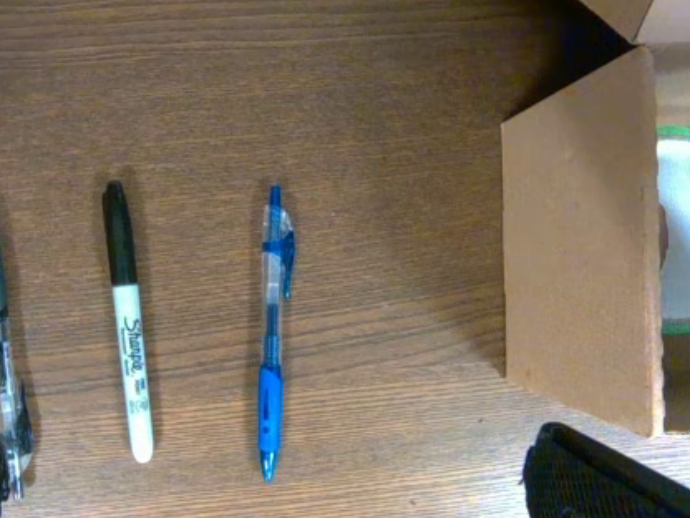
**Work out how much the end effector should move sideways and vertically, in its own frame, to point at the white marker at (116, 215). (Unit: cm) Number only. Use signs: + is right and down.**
[-7.6, 2.1]

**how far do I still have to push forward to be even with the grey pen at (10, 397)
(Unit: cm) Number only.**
13.4

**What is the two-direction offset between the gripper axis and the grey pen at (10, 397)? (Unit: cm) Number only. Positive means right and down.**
[-12.7, 10.0]

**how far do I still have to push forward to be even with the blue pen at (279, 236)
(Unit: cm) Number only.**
17.3

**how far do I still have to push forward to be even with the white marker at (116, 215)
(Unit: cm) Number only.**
17.3

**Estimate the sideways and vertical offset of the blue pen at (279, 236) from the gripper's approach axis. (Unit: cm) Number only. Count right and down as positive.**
[0.3, 3.2]

